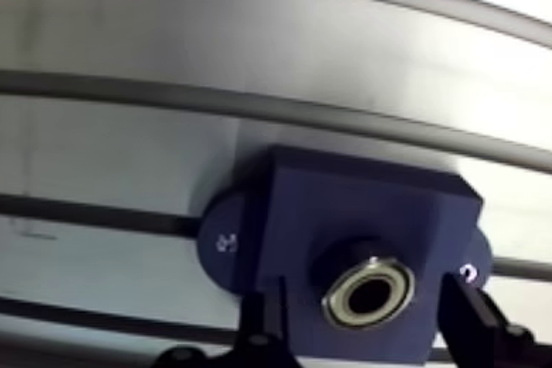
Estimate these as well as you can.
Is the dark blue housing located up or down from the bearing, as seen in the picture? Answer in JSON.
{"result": "up"}
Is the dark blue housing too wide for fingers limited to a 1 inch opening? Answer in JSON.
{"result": true}
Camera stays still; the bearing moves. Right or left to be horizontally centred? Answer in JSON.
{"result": "left"}
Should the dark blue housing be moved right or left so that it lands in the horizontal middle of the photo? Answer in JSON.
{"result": "left"}
